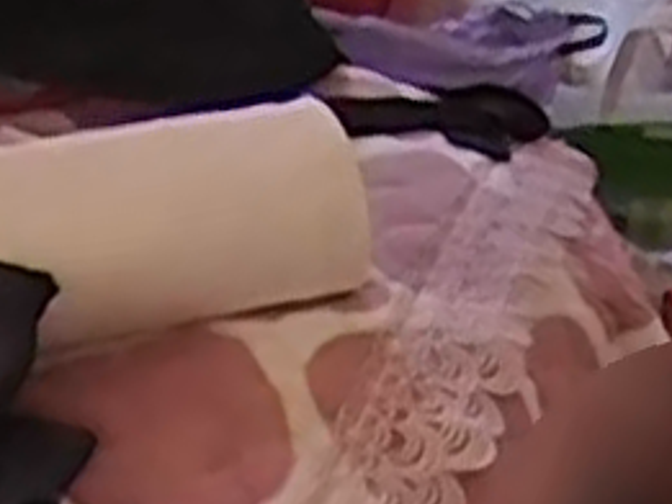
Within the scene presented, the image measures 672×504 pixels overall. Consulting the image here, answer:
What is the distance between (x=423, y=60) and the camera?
2.813 feet

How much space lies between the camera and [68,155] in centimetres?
60.2

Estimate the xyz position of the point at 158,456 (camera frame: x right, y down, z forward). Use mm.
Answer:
(-59, 68, 570)

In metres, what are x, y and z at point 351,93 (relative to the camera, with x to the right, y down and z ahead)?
(0.007, -0.074, 0.783)

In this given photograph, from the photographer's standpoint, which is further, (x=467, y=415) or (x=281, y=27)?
(x=281, y=27)

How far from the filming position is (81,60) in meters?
0.835

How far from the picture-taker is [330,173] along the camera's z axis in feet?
2.043

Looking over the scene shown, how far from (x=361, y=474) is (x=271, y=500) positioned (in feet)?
0.107

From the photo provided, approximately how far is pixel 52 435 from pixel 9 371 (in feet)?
0.082

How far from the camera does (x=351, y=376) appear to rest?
0.613 m

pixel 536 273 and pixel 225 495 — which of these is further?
pixel 536 273

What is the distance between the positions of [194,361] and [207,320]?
23 millimetres

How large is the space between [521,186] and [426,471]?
0.637 feet

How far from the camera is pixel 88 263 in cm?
61.0

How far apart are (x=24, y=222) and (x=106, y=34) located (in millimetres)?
242

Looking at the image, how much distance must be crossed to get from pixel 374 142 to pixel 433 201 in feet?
0.151

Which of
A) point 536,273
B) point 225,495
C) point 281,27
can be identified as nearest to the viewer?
point 225,495

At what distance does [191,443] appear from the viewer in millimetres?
575

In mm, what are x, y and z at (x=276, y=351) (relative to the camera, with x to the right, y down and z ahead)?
(-21, 36, 611)

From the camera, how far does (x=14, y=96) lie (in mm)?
721

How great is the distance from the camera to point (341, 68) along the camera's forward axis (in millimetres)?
806

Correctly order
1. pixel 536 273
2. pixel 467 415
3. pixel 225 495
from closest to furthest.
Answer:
1. pixel 225 495
2. pixel 467 415
3. pixel 536 273

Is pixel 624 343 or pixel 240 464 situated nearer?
pixel 240 464
